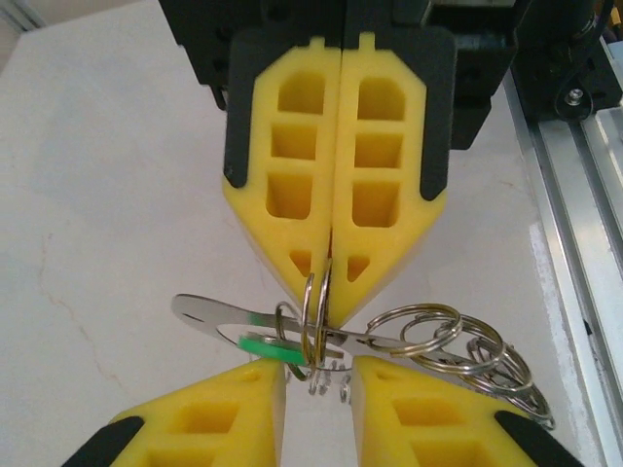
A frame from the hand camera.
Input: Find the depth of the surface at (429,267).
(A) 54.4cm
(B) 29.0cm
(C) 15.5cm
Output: (B) 29.0cm
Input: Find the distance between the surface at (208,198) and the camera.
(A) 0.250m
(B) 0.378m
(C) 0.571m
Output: (B) 0.378m
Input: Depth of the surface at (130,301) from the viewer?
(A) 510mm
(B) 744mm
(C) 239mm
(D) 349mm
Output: (D) 349mm
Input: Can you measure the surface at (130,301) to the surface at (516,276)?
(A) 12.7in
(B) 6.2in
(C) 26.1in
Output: (A) 12.7in
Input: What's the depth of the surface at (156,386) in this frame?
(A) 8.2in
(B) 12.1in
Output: (B) 12.1in
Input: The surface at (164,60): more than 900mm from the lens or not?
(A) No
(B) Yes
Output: (A) No
